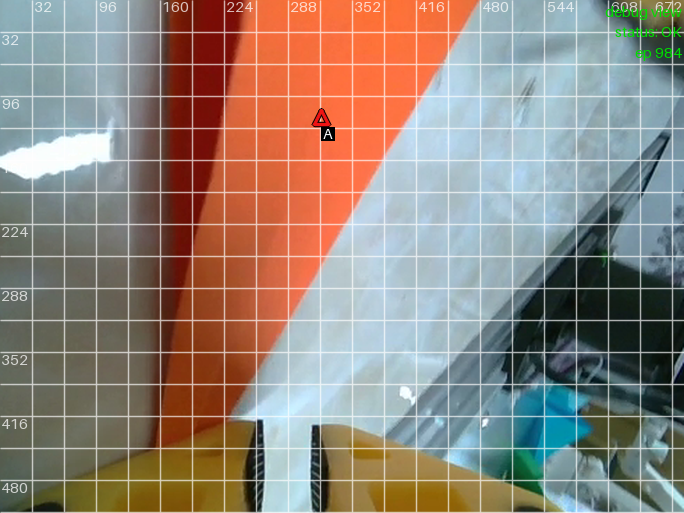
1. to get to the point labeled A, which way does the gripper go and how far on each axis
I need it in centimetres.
Right 0.4 centimetres / up 5.5 centimetres / forward 0.7 centimetres.
